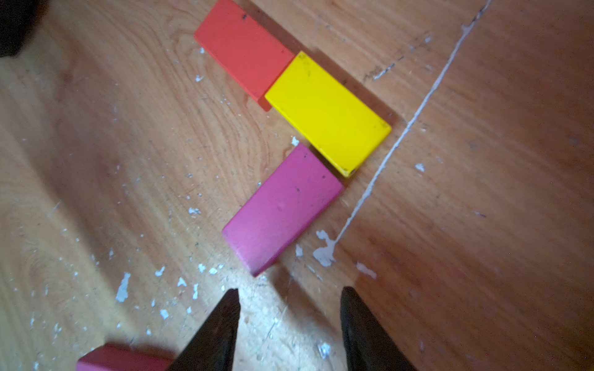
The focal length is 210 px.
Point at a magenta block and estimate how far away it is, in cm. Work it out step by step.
Pixel: (282, 208)
Opposite edges: (237, 255), (323, 164)
Span in pixels = √((323 − 237)² + (255 − 164)²) = 125 px
Actual span ≈ 6.0 cm
Distance = focal length × actual span ÷ span in pixels = 210 × 6.0 ÷ 125 = 10.1 cm
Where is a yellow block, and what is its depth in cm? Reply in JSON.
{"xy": [327, 112], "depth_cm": 10.0}
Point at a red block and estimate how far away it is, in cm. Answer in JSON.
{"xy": [244, 48], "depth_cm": 11.6}
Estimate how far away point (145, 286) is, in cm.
14.2
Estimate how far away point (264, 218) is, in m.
0.103
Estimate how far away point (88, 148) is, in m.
0.170
